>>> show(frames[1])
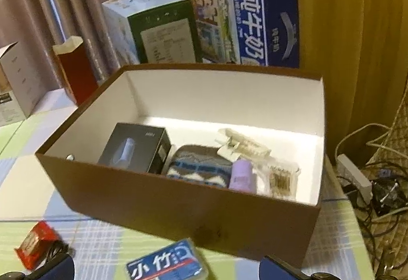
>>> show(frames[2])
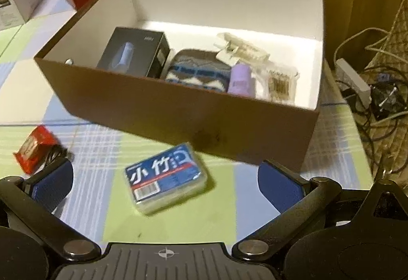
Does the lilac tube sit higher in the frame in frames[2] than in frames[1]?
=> yes
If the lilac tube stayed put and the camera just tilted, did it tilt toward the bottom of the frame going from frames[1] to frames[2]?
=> yes
